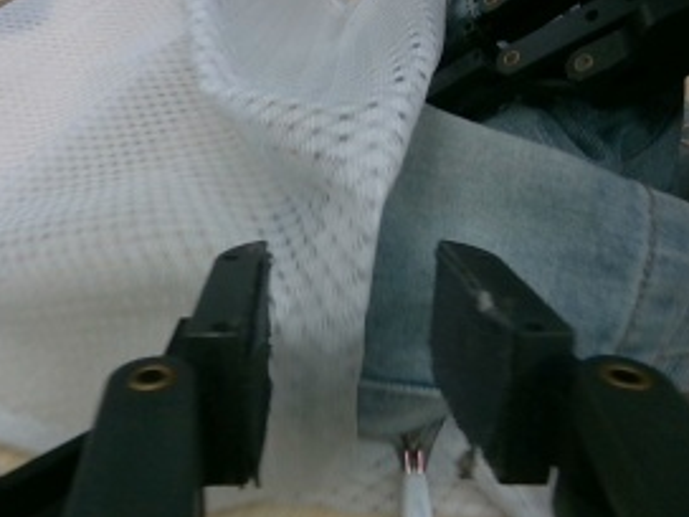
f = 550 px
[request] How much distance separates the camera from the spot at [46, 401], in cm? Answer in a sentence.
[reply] The image puts the spot at [46, 401] at a depth of 19.3 cm.
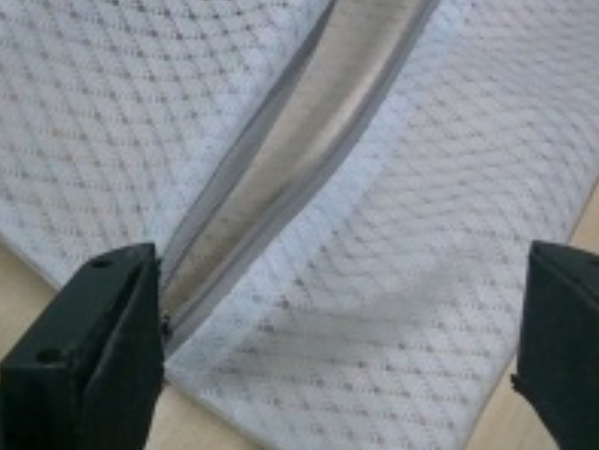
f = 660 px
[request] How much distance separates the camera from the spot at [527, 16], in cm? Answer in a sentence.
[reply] The image puts the spot at [527, 16] at a depth of 22.2 cm.
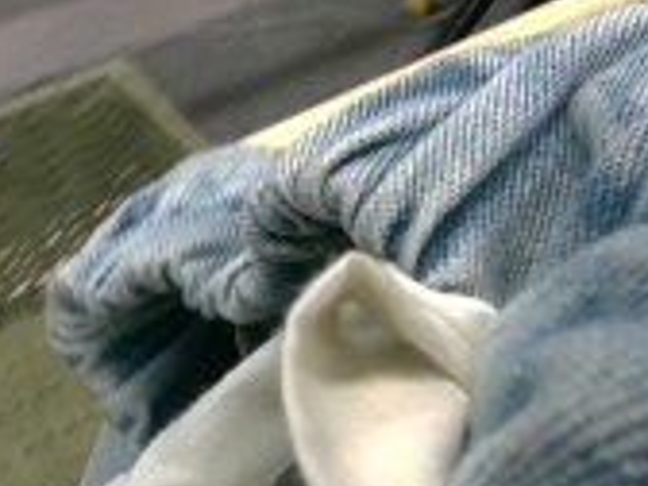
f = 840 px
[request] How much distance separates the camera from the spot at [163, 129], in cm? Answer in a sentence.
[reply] The image puts the spot at [163, 129] at a depth of 41.7 cm.
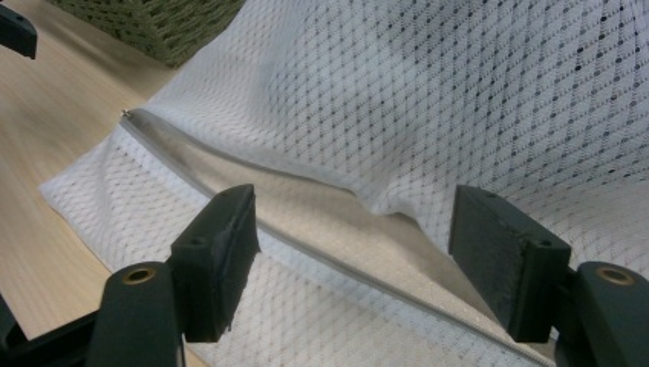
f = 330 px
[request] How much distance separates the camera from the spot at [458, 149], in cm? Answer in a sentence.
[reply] The image puts the spot at [458, 149] at a depth of 15.7 cm.
